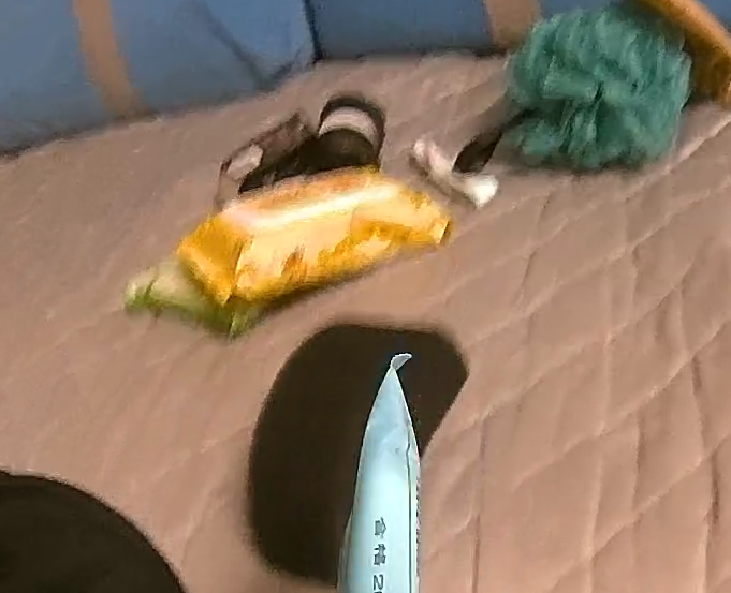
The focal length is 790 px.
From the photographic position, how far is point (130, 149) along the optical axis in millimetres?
758

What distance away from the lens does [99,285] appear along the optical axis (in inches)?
22.21

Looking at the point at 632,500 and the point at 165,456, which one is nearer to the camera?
the point at 632,500

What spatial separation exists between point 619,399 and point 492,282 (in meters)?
0.117

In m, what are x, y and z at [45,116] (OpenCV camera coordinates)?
(-0.338, -0.206, 0.807)

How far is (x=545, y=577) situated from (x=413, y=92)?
0.462 metres

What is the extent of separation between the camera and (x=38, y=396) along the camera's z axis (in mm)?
480

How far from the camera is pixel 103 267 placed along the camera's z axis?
1.906 ft

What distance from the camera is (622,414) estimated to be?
0.338 meters

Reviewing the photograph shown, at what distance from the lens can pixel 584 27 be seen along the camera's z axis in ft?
1.526

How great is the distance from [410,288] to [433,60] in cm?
31.5

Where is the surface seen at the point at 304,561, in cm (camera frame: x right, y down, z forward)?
(-2.5, 10.6, 31.2)

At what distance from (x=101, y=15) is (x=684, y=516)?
2.254ft

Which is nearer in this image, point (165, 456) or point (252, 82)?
point (165, 456)

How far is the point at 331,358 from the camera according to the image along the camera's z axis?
33.2cm

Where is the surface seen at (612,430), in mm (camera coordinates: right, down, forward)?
(107, 55, 333)

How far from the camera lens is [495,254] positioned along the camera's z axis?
459mm

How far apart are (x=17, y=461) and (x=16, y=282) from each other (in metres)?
0.230

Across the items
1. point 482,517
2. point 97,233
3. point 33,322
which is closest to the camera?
point 482,517

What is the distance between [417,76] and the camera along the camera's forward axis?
0.677 m

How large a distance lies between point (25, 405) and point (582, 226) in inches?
14.16

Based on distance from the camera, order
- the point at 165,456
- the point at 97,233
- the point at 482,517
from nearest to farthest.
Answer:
the point at 482,517 → the point at 165,456 → the point at 97,233

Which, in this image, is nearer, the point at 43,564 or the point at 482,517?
the point at 43,564
